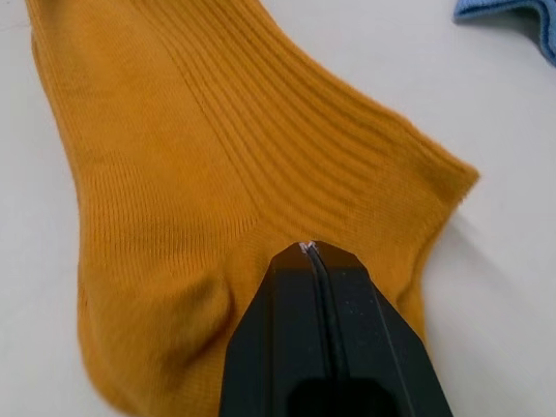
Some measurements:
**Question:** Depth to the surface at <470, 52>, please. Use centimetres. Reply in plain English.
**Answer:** The range from the camera to the surface at <470, 52> is 14.9 centimetres.

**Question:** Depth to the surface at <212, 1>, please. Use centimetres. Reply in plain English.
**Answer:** The range from the camera to the surface at <212, 1> is 15.2 centimetres.

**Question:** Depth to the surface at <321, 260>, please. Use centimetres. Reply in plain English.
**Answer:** The range from the camera to the surface at <321, 260> is 8.6 centimetres.

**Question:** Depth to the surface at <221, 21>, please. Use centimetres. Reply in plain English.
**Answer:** The range from the camera to the surface at <221, 21> is 14.8 centimetres.

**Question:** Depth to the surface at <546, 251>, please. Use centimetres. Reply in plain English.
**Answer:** The range from the camera to the surface at <546, 251> is 10.8 centimetres.

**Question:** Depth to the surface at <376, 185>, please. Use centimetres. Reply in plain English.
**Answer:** The range from the camera to the surface at <376, 185> is 10.7 centimetres.

